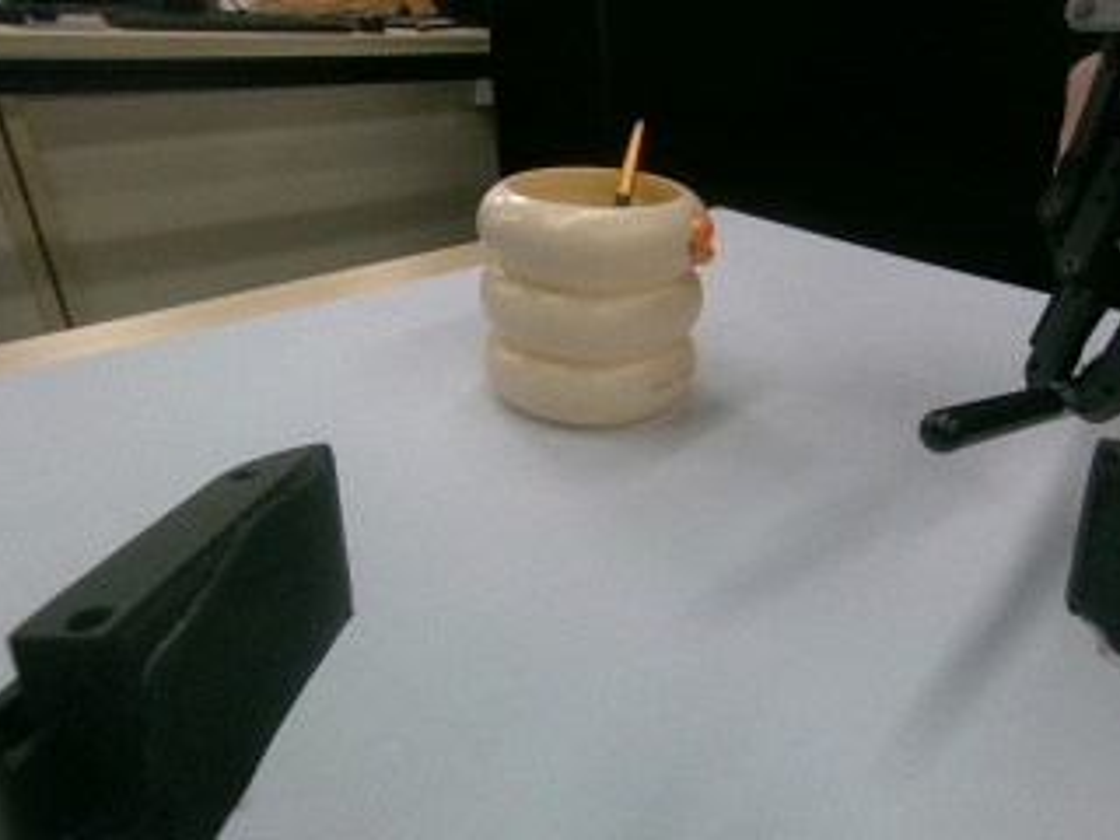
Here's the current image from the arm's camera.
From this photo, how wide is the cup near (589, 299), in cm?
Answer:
Approximately 9.6 centimetres.
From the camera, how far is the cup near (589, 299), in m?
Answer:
Approximately 0.316 metres.
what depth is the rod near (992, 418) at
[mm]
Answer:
Approximately 206 millimetres.
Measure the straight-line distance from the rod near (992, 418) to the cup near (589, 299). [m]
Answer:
Approximately 0.167 metres.
